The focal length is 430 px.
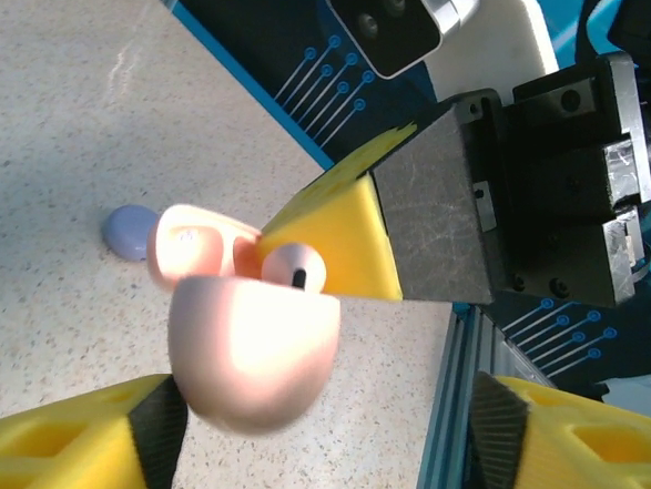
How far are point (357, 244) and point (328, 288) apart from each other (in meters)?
0.01

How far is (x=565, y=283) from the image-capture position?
128mm

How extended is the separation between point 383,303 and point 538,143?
411 mm

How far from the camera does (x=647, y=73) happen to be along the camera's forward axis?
165 millimetres

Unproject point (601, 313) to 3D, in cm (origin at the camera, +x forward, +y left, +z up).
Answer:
(64.5, -41.5, -10.3)

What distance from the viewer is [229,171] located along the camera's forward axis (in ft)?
1.61

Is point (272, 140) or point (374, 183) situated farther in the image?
point (272, 140)

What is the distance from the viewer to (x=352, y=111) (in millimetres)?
672

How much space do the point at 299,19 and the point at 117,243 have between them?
0.49 m

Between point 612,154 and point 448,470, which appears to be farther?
point 448,470

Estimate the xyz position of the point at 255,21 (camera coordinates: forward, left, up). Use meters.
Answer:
(0.675, 0.111, 0.353)

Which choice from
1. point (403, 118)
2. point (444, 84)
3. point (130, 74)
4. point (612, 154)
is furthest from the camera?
point (403, 118)

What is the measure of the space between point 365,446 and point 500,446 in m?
0.32

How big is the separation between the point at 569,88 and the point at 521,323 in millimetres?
650

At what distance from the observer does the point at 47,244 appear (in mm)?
294

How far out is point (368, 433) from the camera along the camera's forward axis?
0.38 m

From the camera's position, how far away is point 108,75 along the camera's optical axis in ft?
1.48

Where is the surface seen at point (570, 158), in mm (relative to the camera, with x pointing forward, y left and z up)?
(119, -68, 24)

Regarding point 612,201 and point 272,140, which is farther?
point 272,140

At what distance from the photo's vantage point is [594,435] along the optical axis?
6.6cm

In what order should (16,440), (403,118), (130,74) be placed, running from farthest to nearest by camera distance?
1. (403,118)
2. (130,74)
3. (16,440)

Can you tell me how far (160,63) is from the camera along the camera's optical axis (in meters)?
0.53

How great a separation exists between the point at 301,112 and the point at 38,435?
0.68 metres
